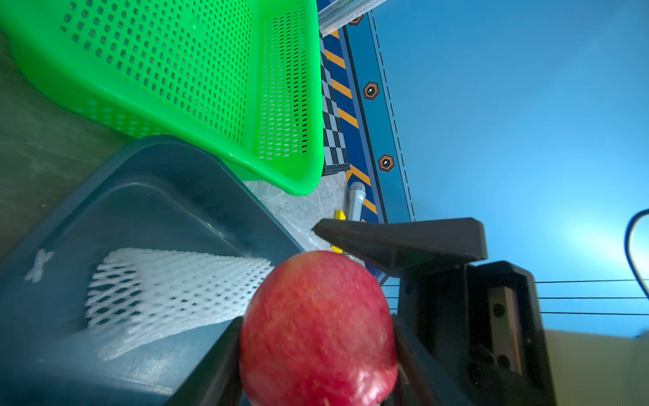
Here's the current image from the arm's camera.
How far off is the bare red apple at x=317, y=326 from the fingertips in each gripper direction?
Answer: right: 0 mm, up: 19 mm, back: 13 mm
